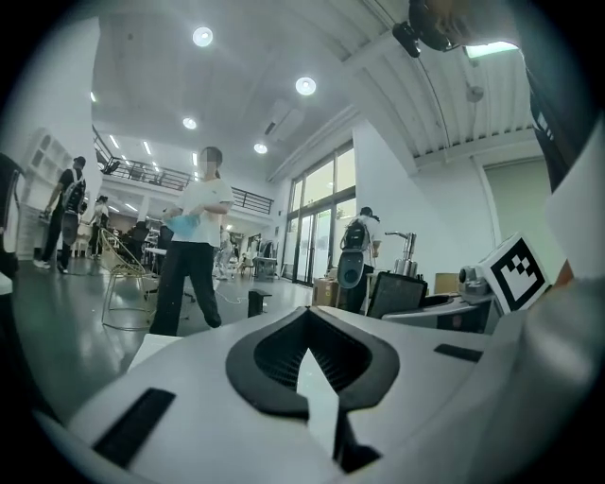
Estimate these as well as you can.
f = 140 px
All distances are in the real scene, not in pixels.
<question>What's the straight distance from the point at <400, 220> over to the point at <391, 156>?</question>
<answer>About 1.36 meters.</answer>
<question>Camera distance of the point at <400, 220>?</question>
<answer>About 2.16 meters.</answer>
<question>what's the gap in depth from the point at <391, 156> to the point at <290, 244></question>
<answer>About 3.06 meters.</answer>
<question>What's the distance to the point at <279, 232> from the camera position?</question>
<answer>About 5.75 meters.</answer>
